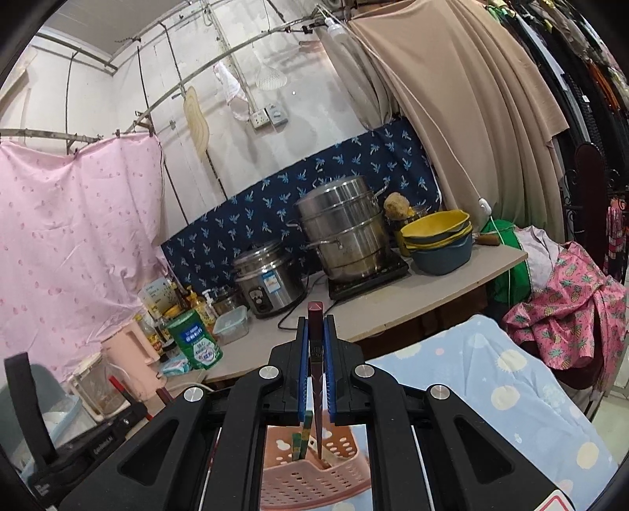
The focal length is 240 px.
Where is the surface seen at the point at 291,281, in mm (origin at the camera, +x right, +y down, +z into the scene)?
(-97, 68, 953)

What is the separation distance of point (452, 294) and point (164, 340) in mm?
1104

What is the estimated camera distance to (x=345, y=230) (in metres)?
0.743

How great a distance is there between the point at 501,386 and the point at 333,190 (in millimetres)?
667

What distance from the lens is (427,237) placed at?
24.87 inches

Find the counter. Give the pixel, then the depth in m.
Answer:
(433, 291), 0.623 m

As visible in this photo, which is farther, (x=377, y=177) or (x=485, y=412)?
(x=377, y=177)

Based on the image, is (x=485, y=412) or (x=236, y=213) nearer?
(x=485, y=412)

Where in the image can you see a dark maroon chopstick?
[315,377]

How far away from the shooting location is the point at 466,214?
64.9 centimetres

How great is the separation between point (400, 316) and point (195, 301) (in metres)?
0.912

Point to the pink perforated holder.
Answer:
[315,476]

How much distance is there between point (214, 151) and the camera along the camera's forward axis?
1141mm

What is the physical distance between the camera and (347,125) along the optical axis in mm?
1103

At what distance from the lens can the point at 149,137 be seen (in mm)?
1016

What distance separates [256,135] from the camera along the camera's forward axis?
112.0 centimetres

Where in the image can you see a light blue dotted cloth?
(511, 389)

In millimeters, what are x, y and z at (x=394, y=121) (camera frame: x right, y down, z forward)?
(368, -674, 970)

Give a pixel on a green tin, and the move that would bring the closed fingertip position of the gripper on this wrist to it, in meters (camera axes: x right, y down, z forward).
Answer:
(197, 340), offset (-0.387, 0.211, 0.567)

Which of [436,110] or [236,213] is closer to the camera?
[436,110]

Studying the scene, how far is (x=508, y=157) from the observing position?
0.780 m

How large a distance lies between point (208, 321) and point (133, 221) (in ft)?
2.070

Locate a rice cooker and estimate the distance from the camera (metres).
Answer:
(267, 279), 0.892 metres
